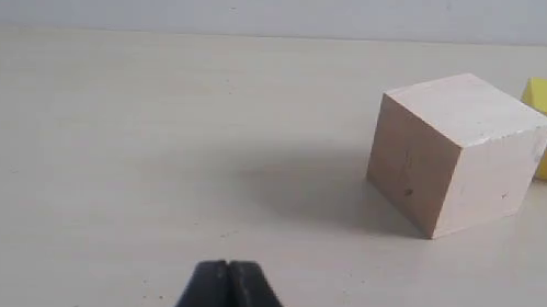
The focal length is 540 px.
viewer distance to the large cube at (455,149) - 340 mm
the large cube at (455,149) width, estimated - 117 mm
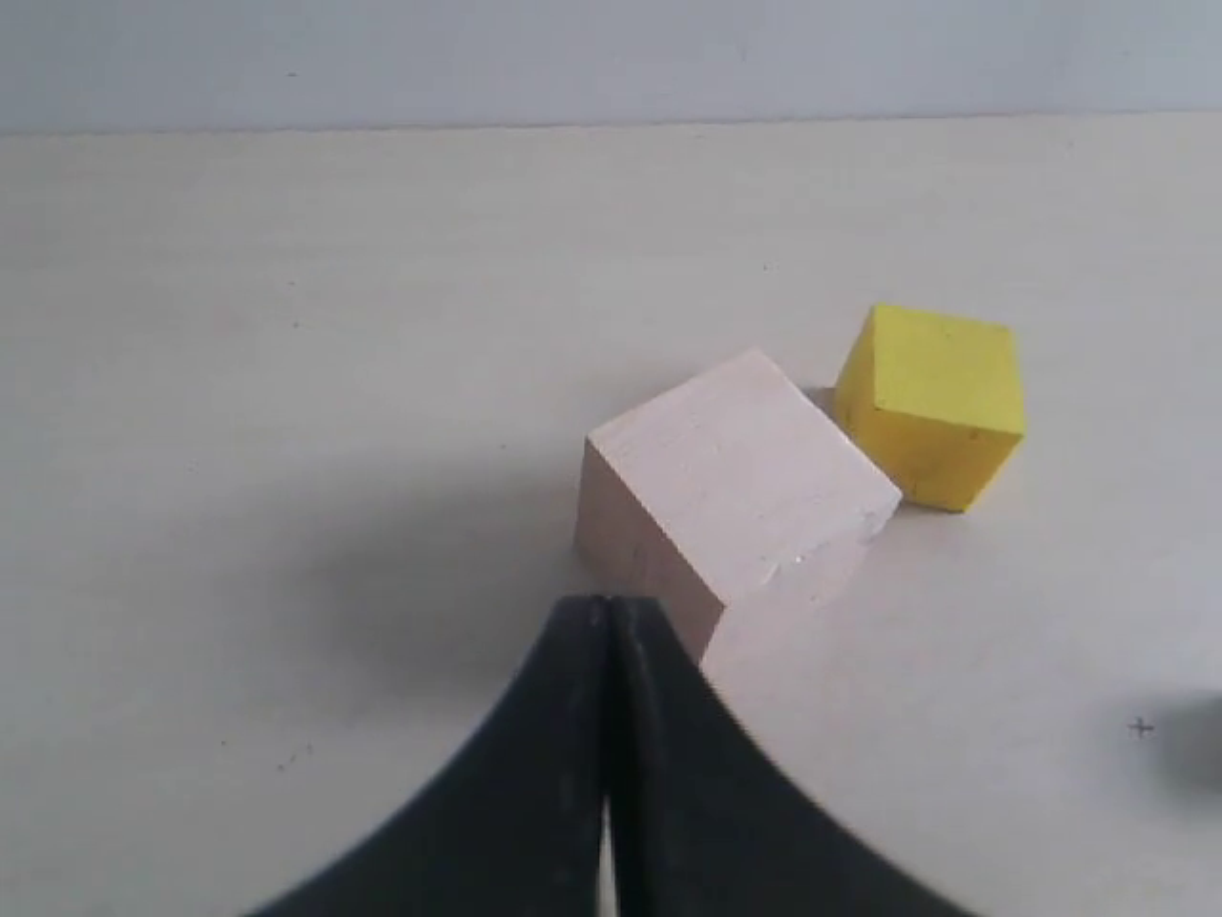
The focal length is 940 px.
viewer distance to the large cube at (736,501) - 319 mm
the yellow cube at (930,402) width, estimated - 86 mm
